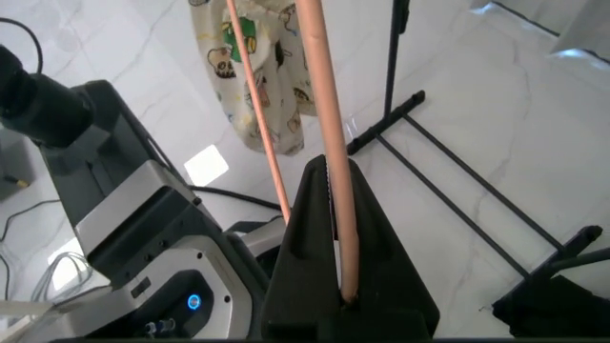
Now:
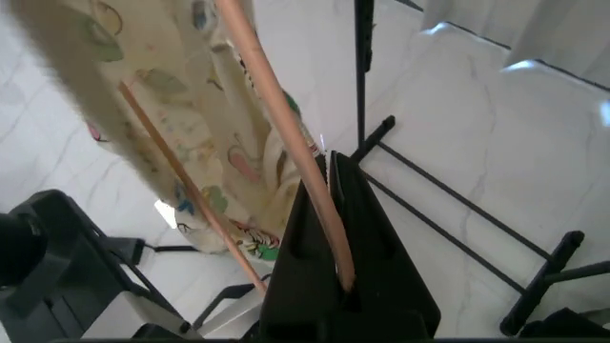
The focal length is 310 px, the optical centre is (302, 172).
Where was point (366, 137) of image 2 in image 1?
[393, 108]
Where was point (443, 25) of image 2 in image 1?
[493, 6]
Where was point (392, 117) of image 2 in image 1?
[422, 92]
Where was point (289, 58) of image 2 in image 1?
[329, 24]
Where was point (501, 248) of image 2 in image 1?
[512, 231]
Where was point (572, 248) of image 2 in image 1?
[587, 241]
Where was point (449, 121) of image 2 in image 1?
[481, 103]
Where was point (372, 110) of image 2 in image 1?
[404, 82]
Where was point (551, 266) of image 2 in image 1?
[561, 255]
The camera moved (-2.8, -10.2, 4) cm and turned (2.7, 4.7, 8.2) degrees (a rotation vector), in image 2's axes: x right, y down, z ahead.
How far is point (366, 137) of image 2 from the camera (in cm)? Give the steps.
Match in image 1: (393, 108)
Lens distortion: small
Corrected for the turn = (393, 108) rotated by (-2.7, -4.7, -8.2) degrees = (357, 114)
Parallax in y = 114 - 137 = -23 px
Pixels from centre = 114 - 172 = -58 px
Depth = (focal length * move down - pixels from centre * move ahead) / parallax = (310 * (-10.2) - (-58) * 4) / (-23) = (-3162 - (-232)) / (-23) = -2930 / (-23) = 127.4 cm
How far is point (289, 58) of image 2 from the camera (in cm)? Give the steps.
Match in image 1: (329, 24)
Lens distortion: small
Corrected for the turn = (329, 24) rotated by (-2.7, -4.7, -8.2) degrees = (283, 41)
Parallax in y = 41 - 58 = -17 px
Pixels from centre = 41 - 172 = -131 px
Depth = (focal length * move down - pixels from centre * move ahead) / parallax = (310 * (-10.2) - (-131) * 4) / (-17) = (-3162 - (-524)) / (-17) = -2638 / (-17) = 155.2 cm
